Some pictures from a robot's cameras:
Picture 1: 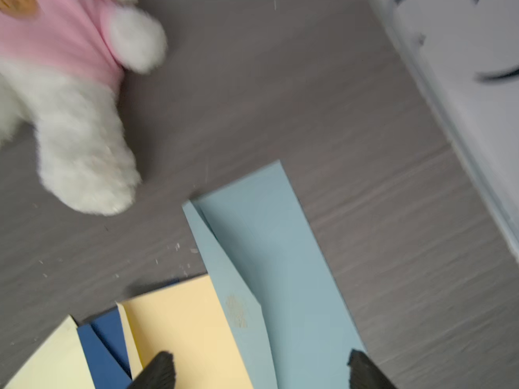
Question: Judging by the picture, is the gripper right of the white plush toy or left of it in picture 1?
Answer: right

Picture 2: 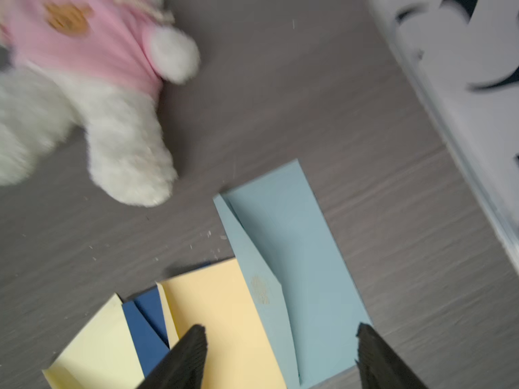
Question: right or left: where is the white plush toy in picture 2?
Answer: left

